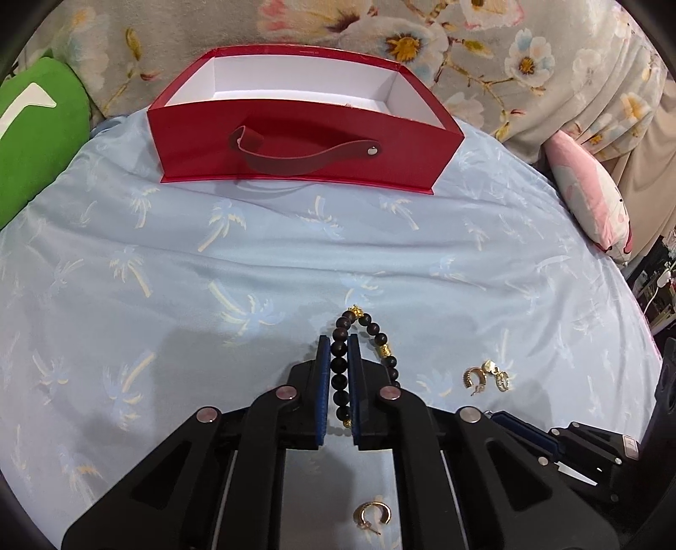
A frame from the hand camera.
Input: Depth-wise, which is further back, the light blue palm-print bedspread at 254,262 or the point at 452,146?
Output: point at 452,146
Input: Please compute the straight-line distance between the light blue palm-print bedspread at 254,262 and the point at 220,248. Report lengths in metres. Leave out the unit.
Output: 0.031
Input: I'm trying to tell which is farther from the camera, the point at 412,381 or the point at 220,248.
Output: point at 220,248
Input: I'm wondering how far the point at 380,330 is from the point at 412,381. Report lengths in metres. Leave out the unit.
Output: 0.040
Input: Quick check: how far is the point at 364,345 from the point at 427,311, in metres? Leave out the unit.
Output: 0.058
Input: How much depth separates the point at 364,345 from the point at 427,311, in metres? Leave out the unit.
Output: 0.025
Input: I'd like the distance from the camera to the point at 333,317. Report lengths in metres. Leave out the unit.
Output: 0.166
